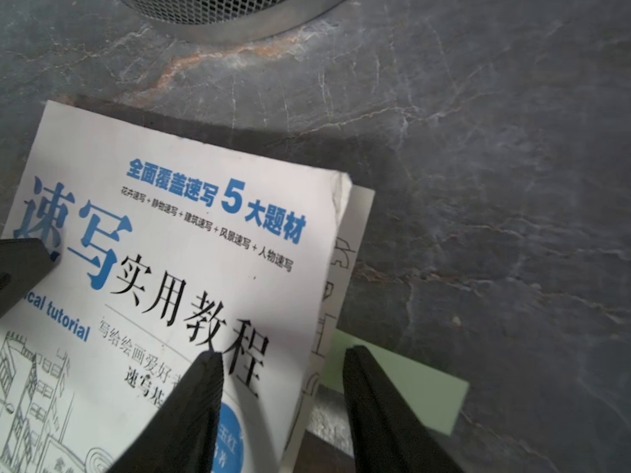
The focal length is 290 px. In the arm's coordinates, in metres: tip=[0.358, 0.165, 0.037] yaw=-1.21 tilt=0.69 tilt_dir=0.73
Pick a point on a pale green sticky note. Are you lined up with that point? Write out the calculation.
Pale green sticky note: pixel (432, 390)
Spot straight below the gripper: (285, 372)
Offset right in the image: about 0.049 m
Offset up in the image: about -0.009 m
Image right, in the arm's axes = (cos(yaw), sin(yaw)) = (cos(-1.21), sin(-1.21)) = (0.353, -0.936)
Image up, in the arm's axes = (-sin(yaw), cos(yaw)) = (0.936, 0.353)
Move = offset right * image right + offset up * image up = 0.049 * (0.353, -0.936) + (-0.009) * (0.936, 0.353) = (0.009, -0.049) m
Goal = tip + move = (0.358, 0.165) + (0.009, -0.049) = (0.367, 0.116) m
Length of the move = sqrt(0.009^2 + (-0.049)^2) = 0.050 m
Lined up (within 0.02 m)? 0.050 >= 0.02, so no
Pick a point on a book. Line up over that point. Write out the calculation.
Book: pixel (188, 234)
Spot straight below the gripper: (285, 372)
Offset right in the image: about -0.044 m
Offset up in the image: about 0.044 m
Image right, in the arm's axes = (cos(yaw), sin(yaw)) = (cos(-1.21), sin(-1.21)) = (0.353, -0.936)
Image up, in the arm's axes = (-sin(yaw), cos(yaw)) = (0.936, 0.353)
Move = offset right * image right + offset up * image up = -0.044 * (0.353, -0.936) + 0.044 * (0.936, 0.353) = (0.026, 0.057) m
Goal = tip + move = (0.358, 0.165) + (0.026, 0.057) = (0.384, 0.222) m
Length of the move = sqrt(0.026^2 + 0.057^2) = 0.063 m
Lined up before moving (within 0.02 m)? 0.063 >= 0.02, so no
